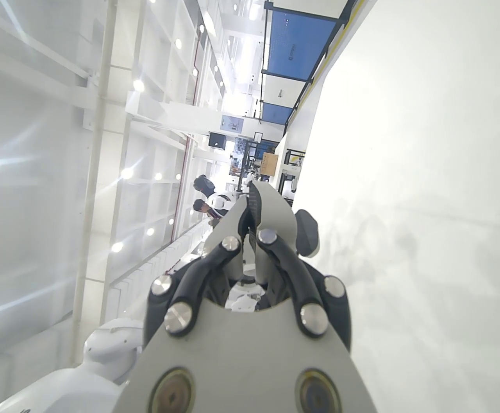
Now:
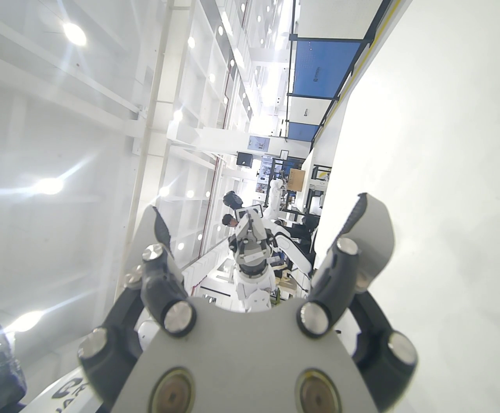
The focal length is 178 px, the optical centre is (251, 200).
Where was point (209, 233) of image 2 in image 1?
[181, 217]
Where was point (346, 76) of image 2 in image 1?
[320, 58]
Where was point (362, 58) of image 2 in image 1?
[337, 39]
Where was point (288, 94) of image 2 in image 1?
[262, 72]
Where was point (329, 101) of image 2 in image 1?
[303, 83]
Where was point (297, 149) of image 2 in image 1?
[270, 131]
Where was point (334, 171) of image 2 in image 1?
[306, 159]
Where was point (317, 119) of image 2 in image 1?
[291, 101]
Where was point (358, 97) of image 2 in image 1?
[333, 81]
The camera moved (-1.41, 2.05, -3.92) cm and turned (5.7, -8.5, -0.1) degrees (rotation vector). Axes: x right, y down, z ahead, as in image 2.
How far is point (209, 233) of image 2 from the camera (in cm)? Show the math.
In image 1: (181, 217)
Lens distortion: small
Corrected for the turn = (181, 217) rotated by (-5.7, 8.5, 0.1) degrees = (209, 234)
Parallax in y = 234 - 233 = 1 px, too small to triangulate
Estimated depth: about 562.1 cm
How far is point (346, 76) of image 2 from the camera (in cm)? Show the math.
In image 1: (320, 58)
Lens distortion: small
Corrected for the turn = (320, 58) rotated by (-5.7, 8.5, 0.1) degrees = (346, 77)
Parallax in y = 77 - 76 = 1 px, too small to triangulate
Estimated depth: about 255.2 cm
